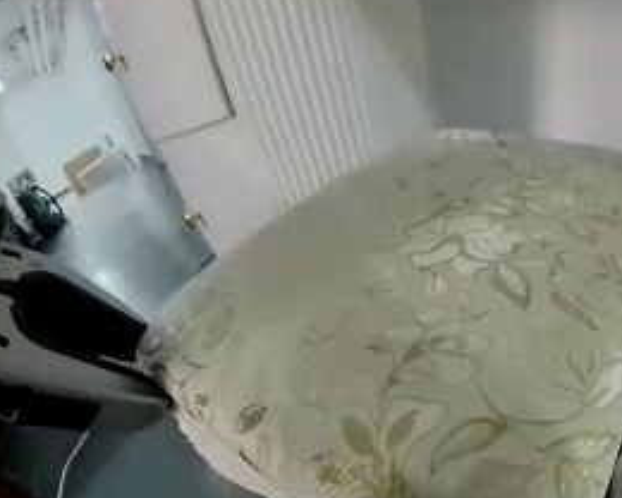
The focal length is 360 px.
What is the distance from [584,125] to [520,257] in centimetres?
57.2

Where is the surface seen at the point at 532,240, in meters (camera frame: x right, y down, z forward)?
(0.087, -0.007, 0.130)

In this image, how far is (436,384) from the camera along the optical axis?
10.1 centimetres

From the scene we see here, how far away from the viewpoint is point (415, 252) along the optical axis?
14.7 centimetres

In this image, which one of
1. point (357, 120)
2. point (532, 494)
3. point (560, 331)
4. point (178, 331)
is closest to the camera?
point (532, 494)

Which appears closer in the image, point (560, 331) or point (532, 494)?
point (532, 494)

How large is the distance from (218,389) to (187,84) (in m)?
0.356

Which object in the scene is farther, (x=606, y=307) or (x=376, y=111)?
(x=376, y=111)

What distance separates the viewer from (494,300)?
11.5 cm

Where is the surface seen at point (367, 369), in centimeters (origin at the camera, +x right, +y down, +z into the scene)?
(1.7, 3.9, 11.4)

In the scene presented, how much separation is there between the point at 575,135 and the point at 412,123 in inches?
12.58

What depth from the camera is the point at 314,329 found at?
0.136m

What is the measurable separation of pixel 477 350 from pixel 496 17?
688 millimetres

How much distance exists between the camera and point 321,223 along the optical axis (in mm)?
186

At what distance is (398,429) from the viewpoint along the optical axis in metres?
0.096

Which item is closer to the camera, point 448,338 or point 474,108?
point 448,338

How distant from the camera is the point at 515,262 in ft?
0.408

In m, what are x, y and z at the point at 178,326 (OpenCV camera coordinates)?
(-0.063, 0.034, 0.178)

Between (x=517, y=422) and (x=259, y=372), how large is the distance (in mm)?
92

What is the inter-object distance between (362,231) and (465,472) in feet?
0.376

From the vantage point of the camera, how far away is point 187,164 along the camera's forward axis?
0.485 m

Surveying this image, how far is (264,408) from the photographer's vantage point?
12.2 cm

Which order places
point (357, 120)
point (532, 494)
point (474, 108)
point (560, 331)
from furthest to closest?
point (474, 108), point (357, 120), point (560, 331), point (532, 494)
